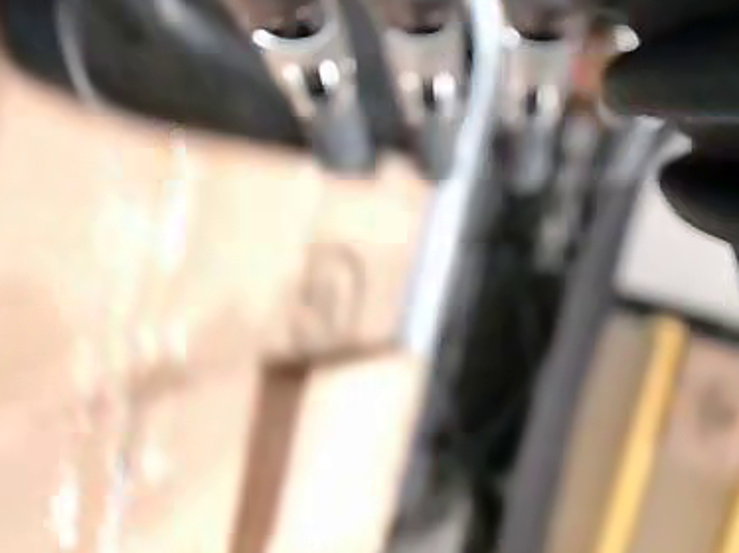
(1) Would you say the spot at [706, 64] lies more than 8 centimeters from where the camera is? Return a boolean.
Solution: False
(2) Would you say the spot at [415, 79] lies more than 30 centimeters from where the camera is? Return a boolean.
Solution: False
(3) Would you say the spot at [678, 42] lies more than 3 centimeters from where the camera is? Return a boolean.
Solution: True
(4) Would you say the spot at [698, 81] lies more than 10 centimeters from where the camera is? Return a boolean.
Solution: False
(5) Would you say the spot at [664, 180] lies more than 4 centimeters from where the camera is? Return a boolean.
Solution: True
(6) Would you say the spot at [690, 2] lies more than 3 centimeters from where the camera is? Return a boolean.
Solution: True
